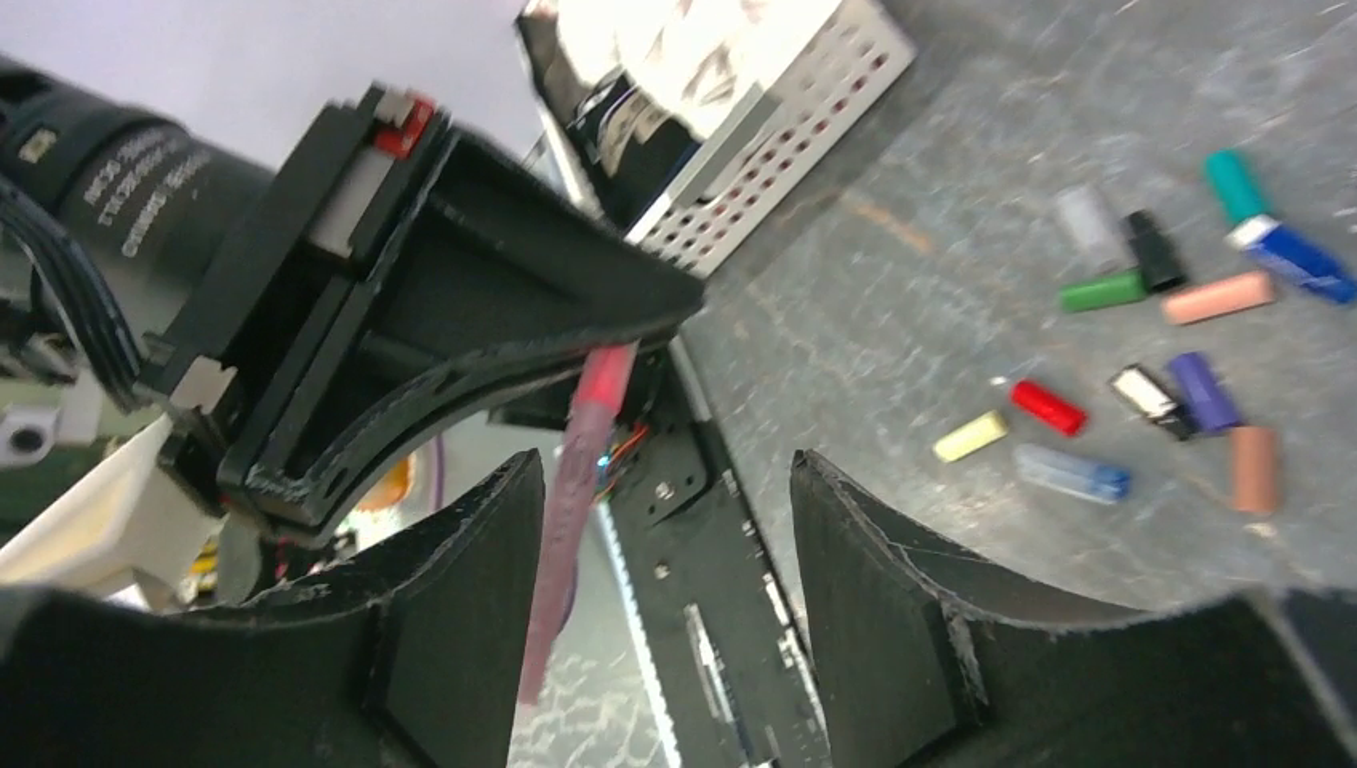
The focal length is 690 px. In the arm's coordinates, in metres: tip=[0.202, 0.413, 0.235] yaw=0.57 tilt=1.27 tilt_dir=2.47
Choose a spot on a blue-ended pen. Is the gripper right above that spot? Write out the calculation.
Blue-ended pen: pixel (1085, 479)
Going straight down, the gripper lands at: (1039, 511)
Error right in the image ≈ 0.023 m
Error up in the image ≈ 0.012 m
Image right, in the arm's axes = (cos(yaw), sin(yaw)) = (cos(0.57), sin(0.57)) = (0.842, 0.540)
Image up, in the arm's axes = (-sin(yaw), cos(yaw)) = (-0.540, 0.842)
Move = error right · image right + error up · image up = 0.023 · (0.842, 0.540) + 0.012 · (-0.540, 0.842) = (0.013, 0.023) m
New position = tip + move = (0.202, 0.413) + (0.013, 0.023) = (0.215, 0.436) m
Distance to move = √(0.013² + 0.023²) = 0.026 m
Lined up (within 0.02 m)? 0.026 ≥ 0.02, so no
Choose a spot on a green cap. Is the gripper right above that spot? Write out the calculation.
Green cap: pixel (1119, 288)
Going straight down, the gripper lands at: (1039, 511)
Error right in the image ≈ 0.046 m
Error up in the image ≈ 0.087 m
Image right, in the arm's axes = (cos(yaw), sin(yaw)) = (cos(0.57), sin(0.57)) = (0.842, 0.540)
Image up, in the arm's axes = (-sin(yaw), cos(yaw)) = (-0.540, 0.842)
Move = error right · image right + error up · image up = 0.046 · (0.842, 0.540) + 0.087 · (-0.540, 0.842) = (-0.008, 0.098) m
New position = tip + move = (0.202, 0.413) + (-0.008, 0.098) = (0.194, 0.511) m
Distance to move = √((-0.008)² + 0.098²) = 0.098 m
Lined up (within 0.02 m)? 0.098 ≥ 0.02, so no
